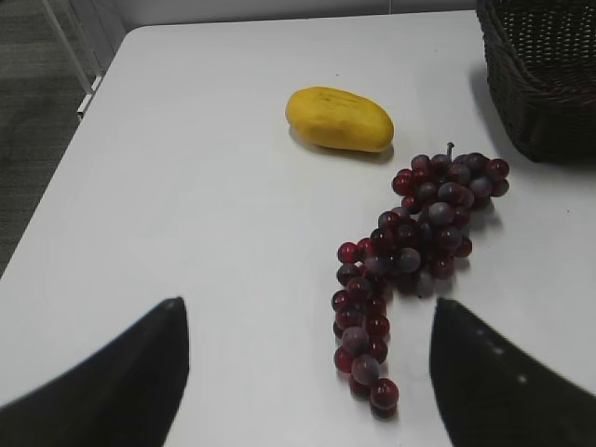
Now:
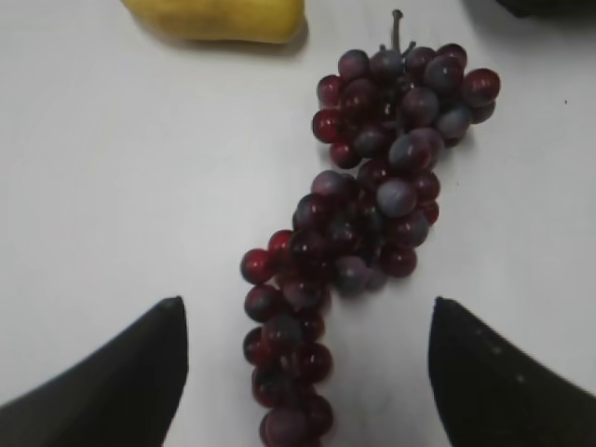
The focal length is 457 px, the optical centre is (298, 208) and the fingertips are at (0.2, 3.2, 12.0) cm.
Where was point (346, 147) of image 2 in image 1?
[412, 199]
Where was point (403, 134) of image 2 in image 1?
[447, 183]
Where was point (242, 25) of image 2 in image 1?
[356, 137]
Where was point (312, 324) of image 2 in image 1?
[378, 303]
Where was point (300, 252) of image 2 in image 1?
[378, 238]
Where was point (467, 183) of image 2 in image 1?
[495, 247]
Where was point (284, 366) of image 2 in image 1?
[358, 308]
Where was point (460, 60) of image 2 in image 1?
[485, 157]
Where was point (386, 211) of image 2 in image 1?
[434, 221]
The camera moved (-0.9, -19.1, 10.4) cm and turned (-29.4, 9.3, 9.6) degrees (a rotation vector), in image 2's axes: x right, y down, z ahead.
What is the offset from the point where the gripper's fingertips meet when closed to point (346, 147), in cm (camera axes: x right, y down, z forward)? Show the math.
Same point in image 1: (412, 199)
Lens distortion: small
With the camera's turn undone = (412, 199) rotated by (29.4, -9.3, -9.6) degrees = (321, -73)
Disparity in y = -73 − 147 = -220 px
Pixels from centre = -73 − 208 = -281 px
Depth = (focal length × move down − pixels from centre × move ahead) ÷ disparity = (457 × (-19.1) − (-281) × 10.4) ÷ (-220) = (-8728.7 − (-2922.4)) ÷ (-220) = -5806.3 ÷ (-220) = 26.4 cm
Right of the camera = (x − centre x) × depth ÷ focal length = (346 − 298) × 26.4 ÷ 457 = 2.8 cm
Down from the camera = (y − centre y) × depth ÷ focal length = (147 − 208) × 26.4 ÷ 457 = -3.5 cm
Offset = (right, down, depth) − fingertips = (2.8, -3.5, 26.4) − (0.2, 3.2, 12.0) = (2.6, -6.7, 14.4) cm
Is that point where the fingertips would close? no
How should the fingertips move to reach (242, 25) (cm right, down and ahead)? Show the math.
Same point in image 1: (356, 137)
Lens distortion: small
With the camera's turn undone = (356, 137) rotated by (29.4, -9.3, -9.6) degrees = (246, -155)
Disparity in y = -155 − 25 = -180 px
Pixels from centre = -155 − 208 = -363 px
Depth = (focal length × move down − pixels from centre × move ahead) ÷ disparity = (457 × (-19.1) − (-363) × 10.4) ÷ (-180) = (-8728.7 − (-3775.2)) ÷ (-180) = -4953.5 ÷ (-180) = 27.5 cm
Right of the camera = (x − centre x) × depth ÷ focal length = (242 − 298) × 27.5 ÷ 457 = -3.4 cm
Down from the camera = (y − centre y) × depth ÷ focal length = (25 − 208) × 27.5 ÷ 457 = -11.0 cm
Offset = (right, down, depth) − fingertips = (-3.4, -11.0, 27.5) − (0.2, 3.2, 12.0) = (-3.6, -14.2, 15.5) cm
Is that point where the fingertips would close? no
